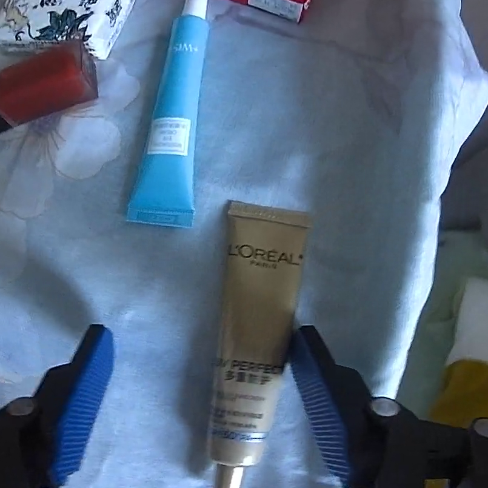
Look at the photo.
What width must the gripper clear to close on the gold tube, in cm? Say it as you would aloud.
Two centimetres
